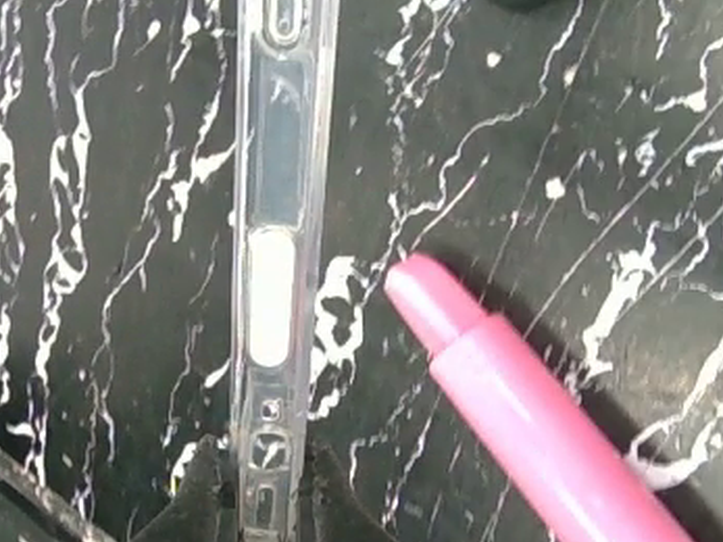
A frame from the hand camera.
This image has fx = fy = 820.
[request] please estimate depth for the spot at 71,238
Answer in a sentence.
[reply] The spot at 71,238 appears at a camera distance of 0.403 m.
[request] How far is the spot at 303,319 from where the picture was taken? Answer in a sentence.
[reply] The spot at 303,319 appears at a camera distance of 0.106 m.
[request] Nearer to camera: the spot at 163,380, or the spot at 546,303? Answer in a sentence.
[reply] Between the spot at 163,380 and the spot at 546,303, the one that comes first in depth is the spot at 546,303.
